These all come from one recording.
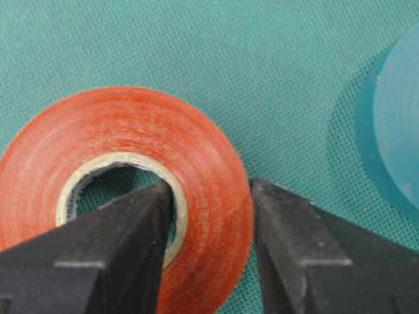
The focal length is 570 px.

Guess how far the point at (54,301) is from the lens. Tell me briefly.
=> 7.6cm.
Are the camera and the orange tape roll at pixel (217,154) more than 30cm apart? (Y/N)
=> N
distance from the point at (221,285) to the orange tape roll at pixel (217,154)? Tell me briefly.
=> approx 3.8cm
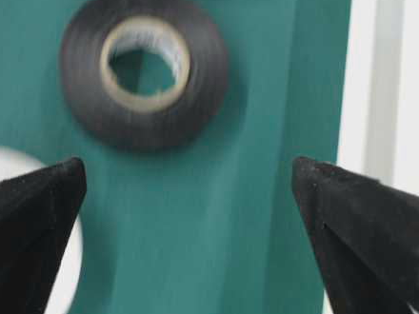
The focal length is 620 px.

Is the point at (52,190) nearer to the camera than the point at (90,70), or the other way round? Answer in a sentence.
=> The point at (52,190) is the nearer one.
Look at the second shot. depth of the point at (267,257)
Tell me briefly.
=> 26.7cm or so.
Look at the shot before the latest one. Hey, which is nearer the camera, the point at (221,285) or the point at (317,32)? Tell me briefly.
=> Closer: the point at (221,285)
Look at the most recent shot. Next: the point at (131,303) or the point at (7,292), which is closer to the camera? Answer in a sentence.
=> It's the point at (7,292).
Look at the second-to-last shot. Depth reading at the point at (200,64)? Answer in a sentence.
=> I'd say 18.3cm.
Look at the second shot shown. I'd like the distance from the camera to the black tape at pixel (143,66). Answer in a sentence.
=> It's about 27.6cm away.
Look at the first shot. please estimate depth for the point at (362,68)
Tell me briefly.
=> About 18.6cm from the camera.
